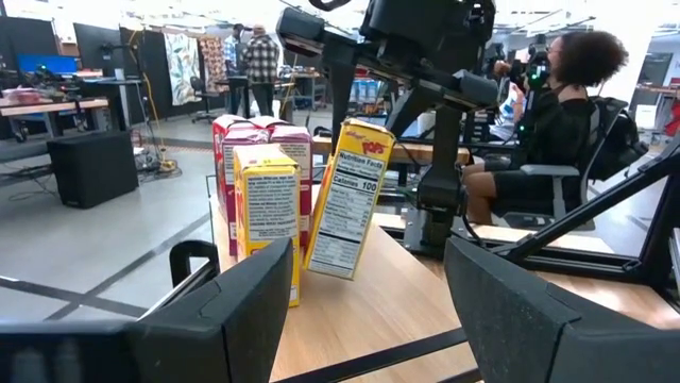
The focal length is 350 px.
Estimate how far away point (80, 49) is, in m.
3.42
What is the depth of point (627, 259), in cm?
62.3
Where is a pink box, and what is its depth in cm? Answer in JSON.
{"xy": [291, 136], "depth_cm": 34.4}
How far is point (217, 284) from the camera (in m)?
0.07
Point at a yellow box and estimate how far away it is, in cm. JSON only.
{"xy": [357, 164], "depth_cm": 27.2}
